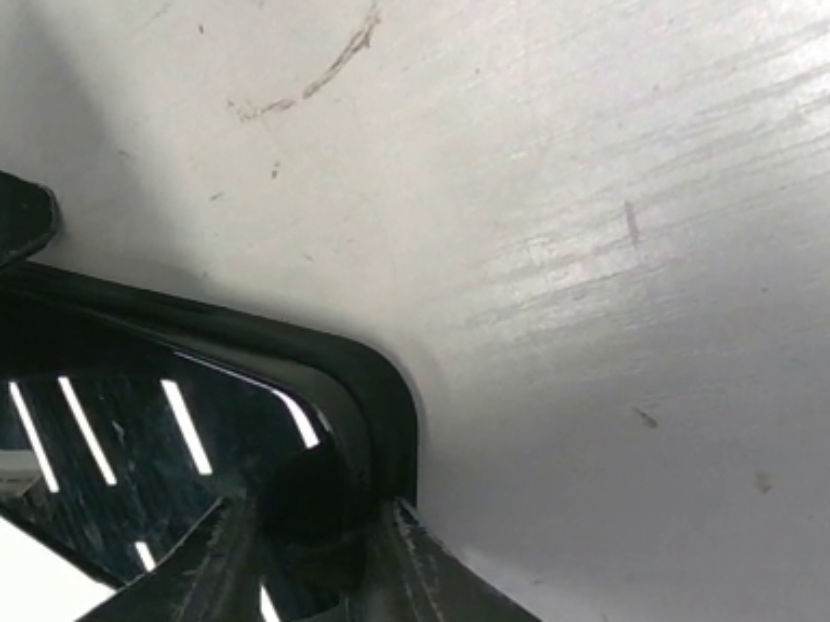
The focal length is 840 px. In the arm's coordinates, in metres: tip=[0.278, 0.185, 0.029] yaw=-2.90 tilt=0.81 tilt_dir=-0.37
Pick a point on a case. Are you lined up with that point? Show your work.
Case: at (357, 391)
Spot straight below the gripper: (308, 515)
Offset right in the picture: about 0.010 m
Offset up in the picture: about 0.026 m
Picture right, in the arm's axes = (cos(yaw), sin(yaw)) = (cos(-2.90), sin(-2.90)) = (-0.971, -0.239)
Picture up, in the arm's axes = (-sin(yaw), cos(yaw)) = (0.239, -0.971)
Move = offset right * picture right + offset up * picture up = 0.010 * (-0.971, -0.239) + 0.026 * (0.239, -0.971) = (-0.003, -0.028) m
Goal = tip + move = (0.278, 0.185) + (-0.003, -0.028) = (0.275, 0.157) m
Length of the move = sqrt((-0.003)^2 + (-0.028)^2) = 0.028 m
Lined up (within 0.02 m)? 0.028 >= 0.02, so no
